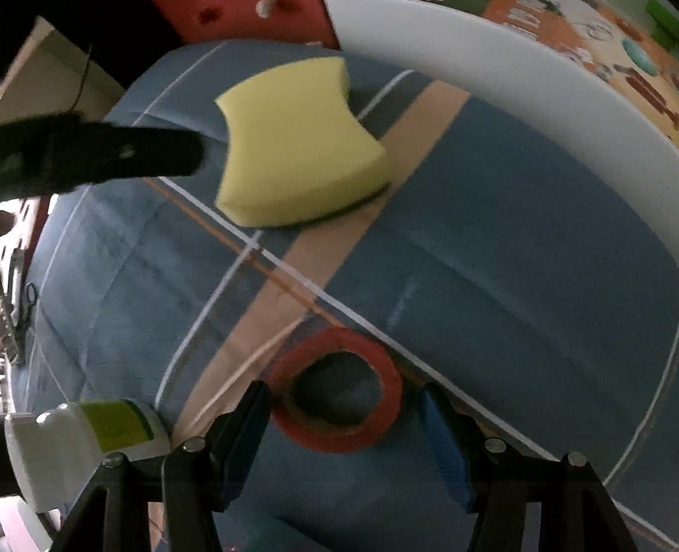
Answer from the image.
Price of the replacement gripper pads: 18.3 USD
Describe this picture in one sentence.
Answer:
A black two-fingered gripper is over a red ring on a dark blue plaid cloth, with a yellow sponge-like block and a white bottle with a yellow-green label nearby.
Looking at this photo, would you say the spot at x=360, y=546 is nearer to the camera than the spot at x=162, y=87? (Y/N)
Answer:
Y
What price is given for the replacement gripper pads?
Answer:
18.3 USD
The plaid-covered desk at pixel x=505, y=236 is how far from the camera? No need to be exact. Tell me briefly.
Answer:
Looks like 13 cm.
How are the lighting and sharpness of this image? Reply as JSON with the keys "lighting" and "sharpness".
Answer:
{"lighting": "dim", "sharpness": "somewhat soft"}
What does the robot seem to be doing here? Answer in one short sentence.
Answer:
It seems to be lining up its gripper to pick up the red ring.
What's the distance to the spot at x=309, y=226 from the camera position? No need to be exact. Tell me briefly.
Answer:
The camera is 14 cm from the spot at x=309, y=226.
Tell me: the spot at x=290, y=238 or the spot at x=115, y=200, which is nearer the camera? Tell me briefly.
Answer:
I'd say the spot at x=290, y=238.
